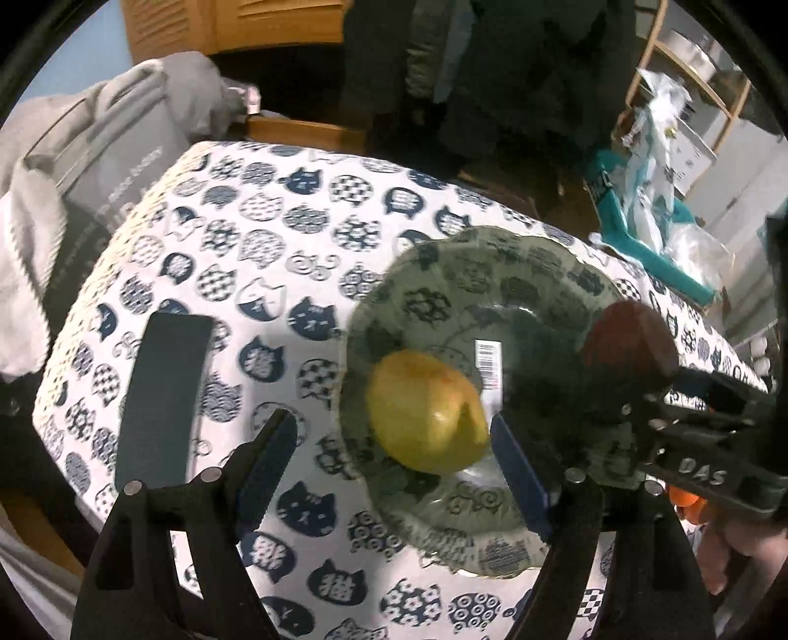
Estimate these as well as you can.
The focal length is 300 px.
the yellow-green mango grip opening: 2.5 inches
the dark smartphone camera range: 7.0 inches
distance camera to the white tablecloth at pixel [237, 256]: 9.5 inches
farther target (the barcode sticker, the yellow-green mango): the barcode sticker
